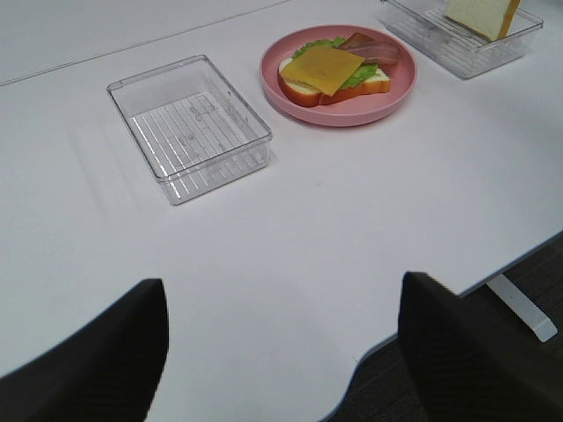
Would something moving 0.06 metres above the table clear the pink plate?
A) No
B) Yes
B
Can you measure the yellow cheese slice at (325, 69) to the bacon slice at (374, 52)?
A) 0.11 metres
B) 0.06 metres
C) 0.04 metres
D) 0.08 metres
D
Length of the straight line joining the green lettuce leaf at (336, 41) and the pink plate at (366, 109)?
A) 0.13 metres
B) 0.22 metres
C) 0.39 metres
A
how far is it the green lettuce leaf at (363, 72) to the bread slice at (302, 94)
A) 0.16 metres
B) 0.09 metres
B
